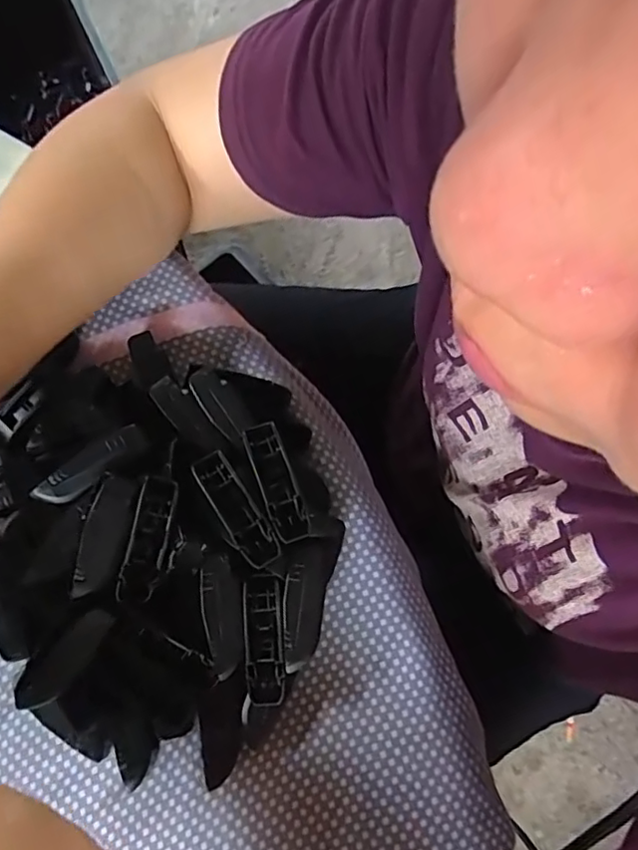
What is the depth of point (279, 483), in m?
0.26
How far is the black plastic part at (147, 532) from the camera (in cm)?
25.1
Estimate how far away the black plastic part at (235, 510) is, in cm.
25.7
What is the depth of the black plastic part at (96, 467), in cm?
25.6
